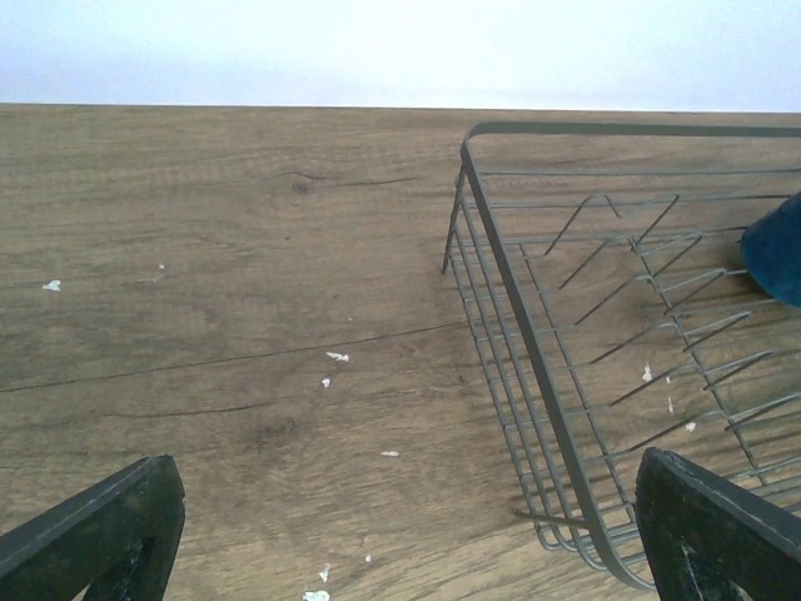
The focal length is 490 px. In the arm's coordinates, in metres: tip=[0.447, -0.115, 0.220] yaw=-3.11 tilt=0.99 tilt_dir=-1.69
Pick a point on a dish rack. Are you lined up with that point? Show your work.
Dish rack: at (607, 374)
Where the gripper would land, going straight down: (327, 557)
Offset right in the image ≈ 0.196 m
Offset up in the image ≈ 0.122 m
Image right, in the arm's axes = (cos(yaw), sin(yaw)) = (cos(-3.11), sin(-3.11)) = (-1.000, -0.032)
Image up, in the arm's axes = (-sin(yaw), cos(yaw)) = (0.032, -1.000)
Move = offset right × image right + offset up × image up = 0.196 × (-1.000, -0.032) + 0.122 × (0.032, -1.000) = (-0.192, -0.128) m
New position = tip + move = (0.447, -0.115) + (-0.192, -0.128) = (0.255, -0.243) m
Distance to move = √((-0.192)² + (-0.128)²) = 0.231 m
Lined up (within 0.02 m)? 0.231 ≥ 0.02, so no
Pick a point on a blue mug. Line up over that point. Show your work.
Blue mug: at (771, 238)
Where the gripper would land, going straight down: (327, 557)
Offset right in the image ≈ 0.336 m
Offset up in the image ≈ 0.228 m
Image right, in the arm's axes = (cos(yaw), sin(yaw)) = (cos(-3.11), sin(-3.11)) = (-1.000, -0.032)
Image up, in the arm's axes = (-sin(yaw), cos(yaw)) = (0.032, -1.000)
Move = offset right × image right + offset up × image up = 0.336 × (-1.000, -0.032) + 0.228 × (0.032, -1.000) = (-0.329, -0.239) m
New position = tip + move = (0.447, -0.115) + (-0.329, -0.239) = (0.118, -0.354) m
Distance to move = √((-0.329)² + (-0.239)²) = 0.407 m
Lined up before moving (within 0.02 m)? 0.407 ≥ 0.02, so no
